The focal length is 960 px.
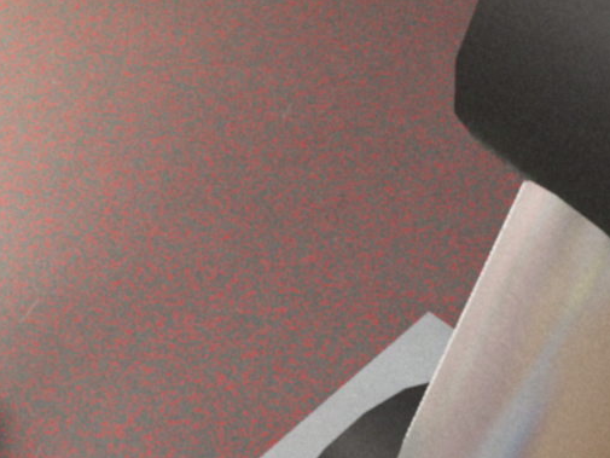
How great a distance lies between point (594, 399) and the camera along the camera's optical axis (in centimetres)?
29.8

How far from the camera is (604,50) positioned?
246mm

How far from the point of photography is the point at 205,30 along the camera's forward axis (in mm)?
1006

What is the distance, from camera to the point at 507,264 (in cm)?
30.6

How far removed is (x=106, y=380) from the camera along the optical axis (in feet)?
2.239

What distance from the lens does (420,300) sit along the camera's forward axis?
0.761 m

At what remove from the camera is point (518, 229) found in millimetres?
302

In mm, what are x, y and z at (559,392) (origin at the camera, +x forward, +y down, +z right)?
(301, 51, 80)

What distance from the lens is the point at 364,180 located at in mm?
857

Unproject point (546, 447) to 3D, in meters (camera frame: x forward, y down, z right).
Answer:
(0.313, 0.071, 0.079)

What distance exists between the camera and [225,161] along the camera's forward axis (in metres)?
0.861
